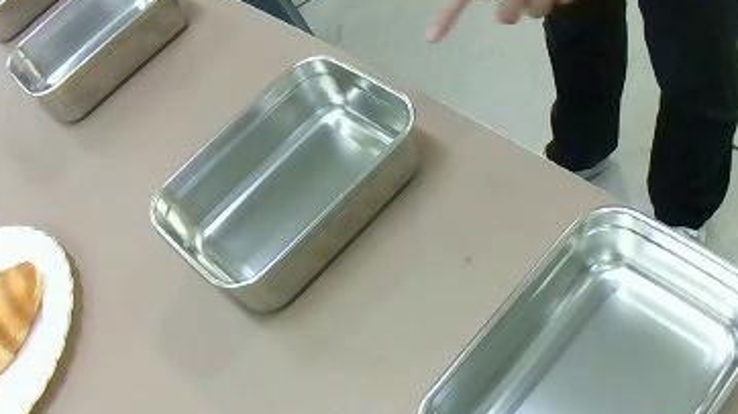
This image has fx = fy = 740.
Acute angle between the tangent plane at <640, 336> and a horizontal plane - 1°
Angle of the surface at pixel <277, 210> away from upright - 89°
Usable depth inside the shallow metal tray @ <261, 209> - 53 millimetres
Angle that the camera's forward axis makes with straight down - 38°
